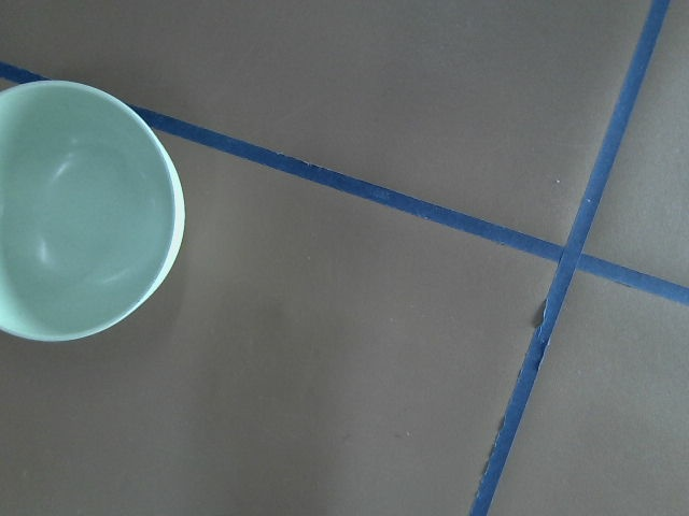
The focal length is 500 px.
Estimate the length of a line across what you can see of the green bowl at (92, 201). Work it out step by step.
True size ≈ 12.7 cm
Edge pixels: (92, 87), (92, 333)
Apparent size = 333 - 87 = 246 px
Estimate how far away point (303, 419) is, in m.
0.31
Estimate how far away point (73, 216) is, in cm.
29.8
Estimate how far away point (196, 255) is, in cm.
31.1
